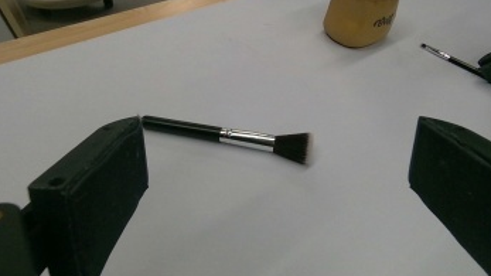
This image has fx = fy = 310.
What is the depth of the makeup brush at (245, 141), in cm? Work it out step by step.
Real span ≈ 11.7 cm
Endpoints: (171, 133), (308, 148)
Span in pixels = √((308 − 171)² + (148 − 133)²) = 138 px
Distance = focal length × real span / span in pixels = 310 × 11.7 / 138 = 26.3 cm
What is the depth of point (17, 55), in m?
0.39
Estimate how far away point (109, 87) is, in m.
0.32
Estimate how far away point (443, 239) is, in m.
0.20
